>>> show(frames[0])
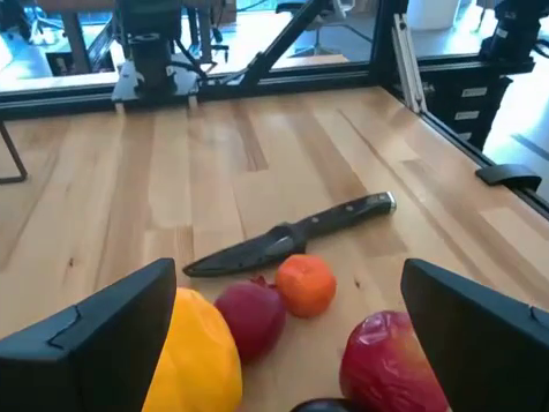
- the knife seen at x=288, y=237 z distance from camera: 306 millimeters
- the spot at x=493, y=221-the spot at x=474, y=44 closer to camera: the spot at x=493, y=221
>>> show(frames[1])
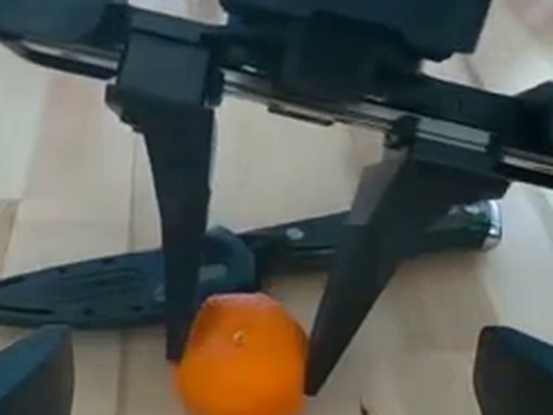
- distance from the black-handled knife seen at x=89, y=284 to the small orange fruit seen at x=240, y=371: 66 millimeters
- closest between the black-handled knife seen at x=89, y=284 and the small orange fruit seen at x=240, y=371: the small orange fruit
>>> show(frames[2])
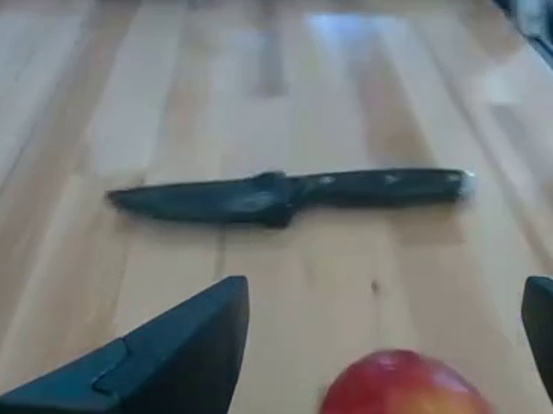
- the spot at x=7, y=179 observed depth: 306 millimeters
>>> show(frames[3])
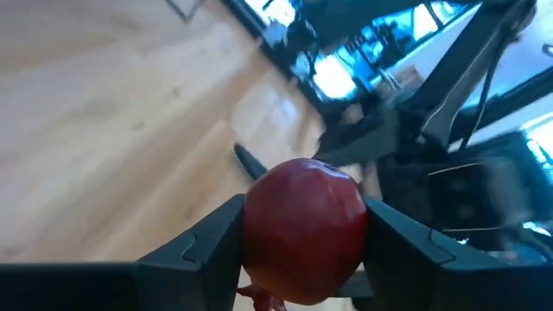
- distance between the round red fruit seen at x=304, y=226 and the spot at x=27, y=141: 204 millimeters
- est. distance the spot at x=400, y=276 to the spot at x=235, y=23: 570 millimeters
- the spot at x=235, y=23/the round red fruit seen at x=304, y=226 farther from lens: the spot at x=235, y=23
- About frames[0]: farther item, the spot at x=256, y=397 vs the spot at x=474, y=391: the spot at x=256, y=397
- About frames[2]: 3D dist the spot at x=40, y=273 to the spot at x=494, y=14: 461 millimeters
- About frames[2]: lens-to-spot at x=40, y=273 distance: 254 millimeters
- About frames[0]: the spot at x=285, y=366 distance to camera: 232 millimeters
